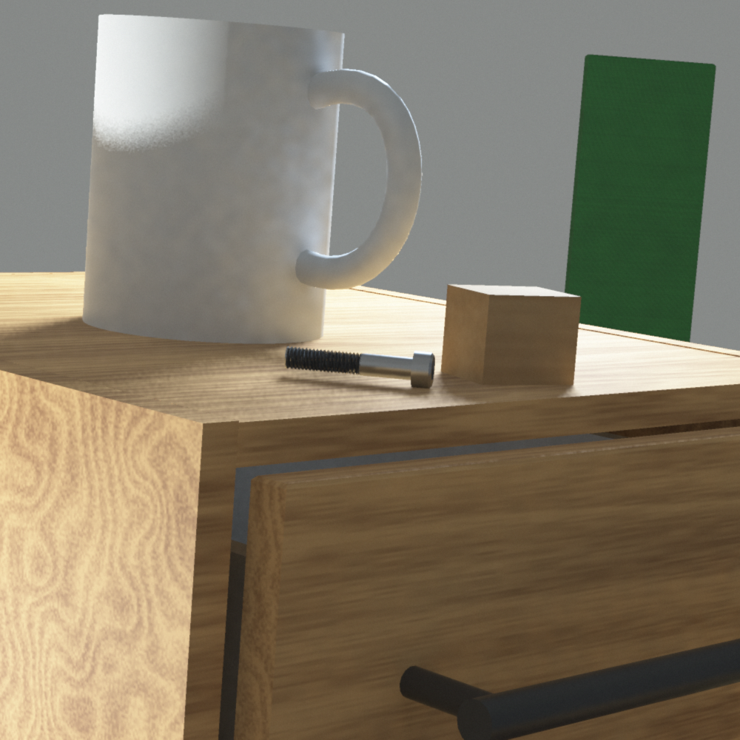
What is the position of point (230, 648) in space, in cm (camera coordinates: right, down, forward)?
(-3.2, 6.4, 46.3)

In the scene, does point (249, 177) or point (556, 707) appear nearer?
point (556, 707)

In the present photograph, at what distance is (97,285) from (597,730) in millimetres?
194

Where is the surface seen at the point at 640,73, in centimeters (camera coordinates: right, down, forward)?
(52.5, -57.5, 393.3)

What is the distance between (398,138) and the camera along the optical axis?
568 millimetres

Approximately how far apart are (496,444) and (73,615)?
0.822ft

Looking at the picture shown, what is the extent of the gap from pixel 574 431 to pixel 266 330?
0.346 ft

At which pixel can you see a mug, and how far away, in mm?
[229,180], 576 mm

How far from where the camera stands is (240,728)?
0.458 m

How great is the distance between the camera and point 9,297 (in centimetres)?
65.9

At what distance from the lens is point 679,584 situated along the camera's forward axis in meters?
0.550

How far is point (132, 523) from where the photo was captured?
45.9cm

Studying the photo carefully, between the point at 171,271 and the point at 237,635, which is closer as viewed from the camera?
the point at 237,635

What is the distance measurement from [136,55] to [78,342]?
0.278 feet

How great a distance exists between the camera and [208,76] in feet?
1.873

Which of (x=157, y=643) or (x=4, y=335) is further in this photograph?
(x=4, y=335)

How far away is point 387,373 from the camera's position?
52.0 cm

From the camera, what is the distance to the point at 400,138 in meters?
0.568
